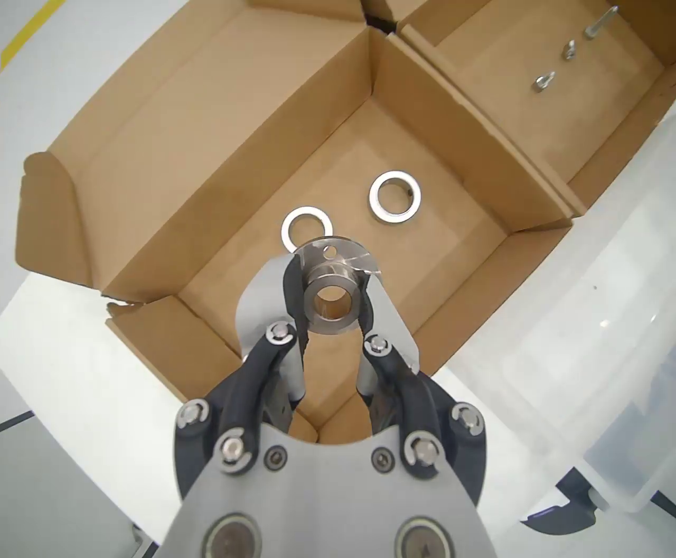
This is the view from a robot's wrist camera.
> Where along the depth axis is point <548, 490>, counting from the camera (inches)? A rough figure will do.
It's 10 in away.
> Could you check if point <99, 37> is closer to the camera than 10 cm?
no
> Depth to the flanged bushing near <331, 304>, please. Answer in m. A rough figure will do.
Maybe 0.14 m.
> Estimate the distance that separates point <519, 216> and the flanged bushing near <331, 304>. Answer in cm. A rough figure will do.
It comes to 21 cm.
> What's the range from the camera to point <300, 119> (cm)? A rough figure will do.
It's about 21 cm away.
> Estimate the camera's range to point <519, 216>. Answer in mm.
It's about 225 mm away.
